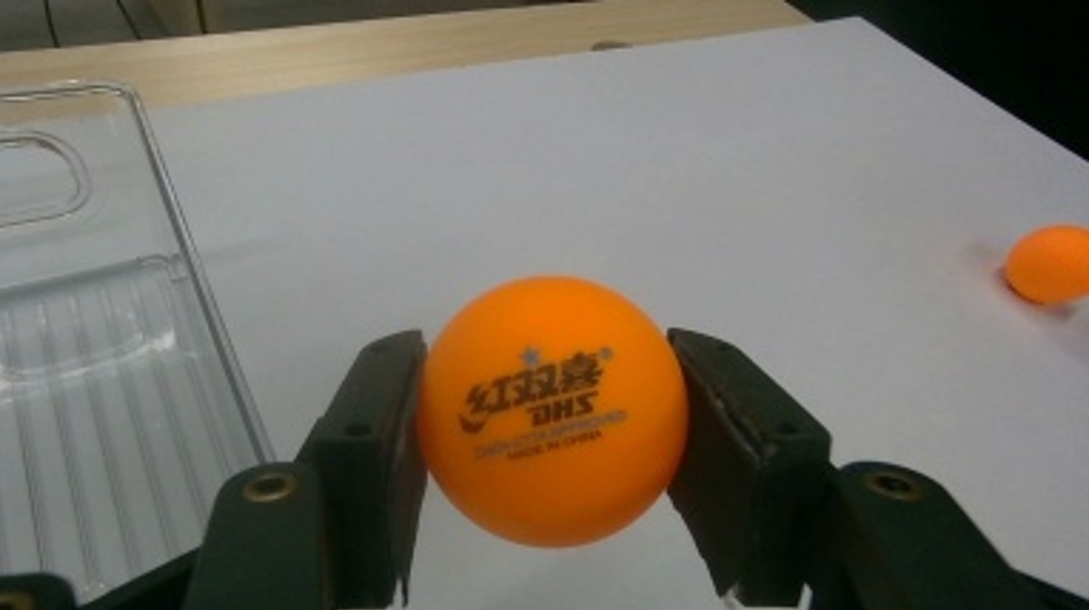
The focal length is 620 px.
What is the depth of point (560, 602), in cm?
19.0
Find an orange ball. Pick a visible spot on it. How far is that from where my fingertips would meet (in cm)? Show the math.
Where the fingertips would meet: pixel (537, 383), depth ~ 11.4 cm
Orange ball: pixel (1050, 257), depth ~ 30.9 cm
Forward = object depth - fingertip depth = 30.9 - 11.4 = 19.5 cm
Right of the fingertips ~ 27.5 cm
Down from the fingertips ~ -5.0 cm
Total distance = sqrt(forward**2 + right**2 + down**2) = sqrt(19.5**2 + 27.5**2 + (-5.0)**2) = 34.1 cm
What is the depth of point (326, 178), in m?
0.288
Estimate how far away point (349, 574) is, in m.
0.075
